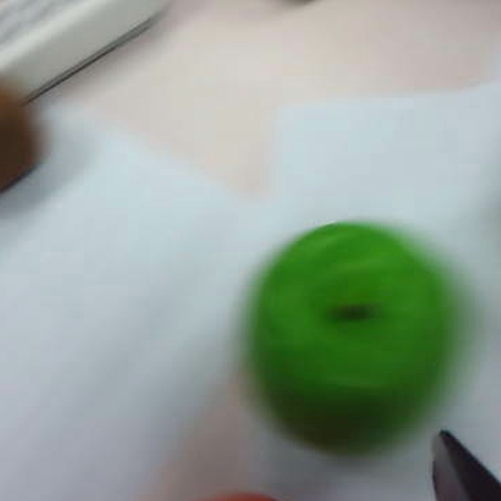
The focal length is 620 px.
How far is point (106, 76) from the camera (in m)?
0.384
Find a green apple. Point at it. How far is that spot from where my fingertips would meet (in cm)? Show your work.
Where the fingertips would meet: pixel (187, 438), depth ≈ 9.6 cm
Green apple: pixel (353, 310), depth ≈ 20.1 cm
Forward = object depth - fingertip depth = 20.1 - 9.6 = 10.5 cm
Right of the fingertips ≈ 4.3 cm
Down from the fingertips ≈ 0.0 cm
Total distance = sqrt(forward^2 + right^2 + down^2) = sqrt(10.5^2 + 4.3^2 + 0.0^2) = 11.3 cm
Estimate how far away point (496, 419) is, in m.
0.242
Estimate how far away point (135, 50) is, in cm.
39.2
